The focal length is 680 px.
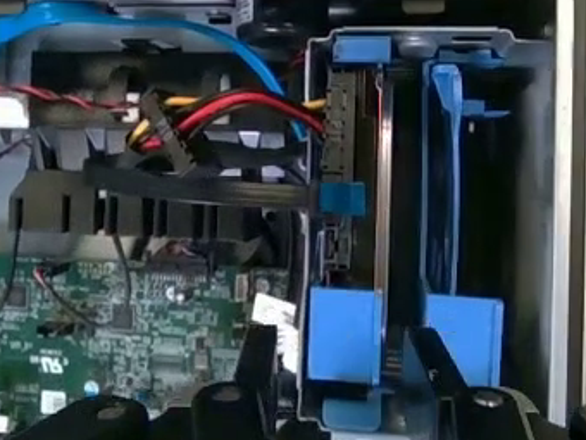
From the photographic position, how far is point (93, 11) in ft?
0.65

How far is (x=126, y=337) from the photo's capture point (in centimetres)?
35.1

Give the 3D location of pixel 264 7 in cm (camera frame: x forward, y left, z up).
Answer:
(20.5, 0.9, 6.6)

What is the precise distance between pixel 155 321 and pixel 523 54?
0.23m

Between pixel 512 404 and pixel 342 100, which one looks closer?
pixel 512 404

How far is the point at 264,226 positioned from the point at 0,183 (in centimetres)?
14.9

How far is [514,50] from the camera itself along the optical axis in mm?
199

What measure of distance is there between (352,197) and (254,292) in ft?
0.53

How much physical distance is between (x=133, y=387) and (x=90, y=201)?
12.5 centimetres

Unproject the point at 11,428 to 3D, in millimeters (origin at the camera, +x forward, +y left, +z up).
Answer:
(350, 142, -105)

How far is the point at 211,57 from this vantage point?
251 mm

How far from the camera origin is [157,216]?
0.871ft

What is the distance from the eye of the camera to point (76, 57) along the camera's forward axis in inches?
10.23

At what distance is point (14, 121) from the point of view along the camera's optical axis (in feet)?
0.88

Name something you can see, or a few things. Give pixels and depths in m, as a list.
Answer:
- disk [342, 238]: 0.201 m

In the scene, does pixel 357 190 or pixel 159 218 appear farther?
pixel 159 218

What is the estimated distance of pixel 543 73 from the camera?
20.4cm

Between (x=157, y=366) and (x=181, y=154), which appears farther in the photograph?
(x=157, y=366)
